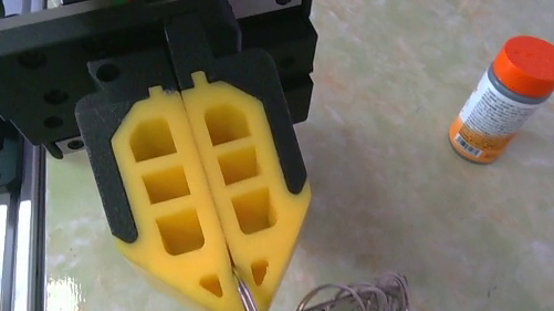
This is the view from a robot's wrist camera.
[request] If I add a logo on one half, which half keeps it off the orange-capped bottle at 530,66, left or right?
Options: left | right
[reply] left
[request] Pushed sideways the short way to the frame's border, which border does the orange-capped bottle at 530,66 hit, right or left?
Options: left | right
[reply] right
[request] If the image were mirrored left to right before planning, on which side, left or right, would the white label at 488,112 appear?
Options: left | right
[reply] left
